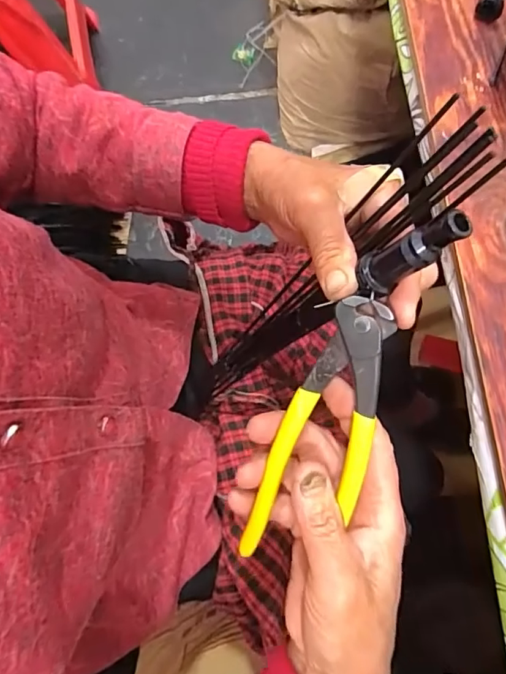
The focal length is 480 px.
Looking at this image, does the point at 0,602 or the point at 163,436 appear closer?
the point at 0,602

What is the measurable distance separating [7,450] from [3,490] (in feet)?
0.05

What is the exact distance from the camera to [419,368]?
3.551ft

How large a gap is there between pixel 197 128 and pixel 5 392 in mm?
198

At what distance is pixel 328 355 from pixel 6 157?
23.6cm

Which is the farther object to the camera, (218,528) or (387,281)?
(218,528)

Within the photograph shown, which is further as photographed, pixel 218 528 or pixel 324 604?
pixel 218 528

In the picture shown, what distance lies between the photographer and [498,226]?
39.1cm

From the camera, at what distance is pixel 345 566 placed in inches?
9.78

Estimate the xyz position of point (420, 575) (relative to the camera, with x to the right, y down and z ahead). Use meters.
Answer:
(0.382, 0.519, 1.131)

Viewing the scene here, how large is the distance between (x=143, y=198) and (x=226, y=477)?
0.28 meters

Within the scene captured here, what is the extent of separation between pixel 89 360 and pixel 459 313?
0.30 meters

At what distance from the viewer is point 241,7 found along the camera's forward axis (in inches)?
58.54

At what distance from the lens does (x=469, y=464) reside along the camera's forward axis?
1.02m

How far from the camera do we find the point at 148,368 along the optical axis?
0.43 metres

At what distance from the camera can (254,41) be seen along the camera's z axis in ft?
4.16

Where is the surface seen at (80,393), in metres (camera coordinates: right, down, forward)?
(-0.095, 0.029, 0.288)

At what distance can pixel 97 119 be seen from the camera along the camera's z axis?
32.5 cm

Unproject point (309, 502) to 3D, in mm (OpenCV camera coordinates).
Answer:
(31, 83, 262)

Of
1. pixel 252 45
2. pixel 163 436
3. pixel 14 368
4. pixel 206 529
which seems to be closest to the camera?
pixel 14 368

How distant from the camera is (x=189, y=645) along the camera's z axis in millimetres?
909

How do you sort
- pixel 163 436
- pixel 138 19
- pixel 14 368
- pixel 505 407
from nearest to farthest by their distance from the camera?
pixel 14 368
pixel 505 407
pixel 163 436
pixel 138 19

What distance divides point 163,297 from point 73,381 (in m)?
0.23
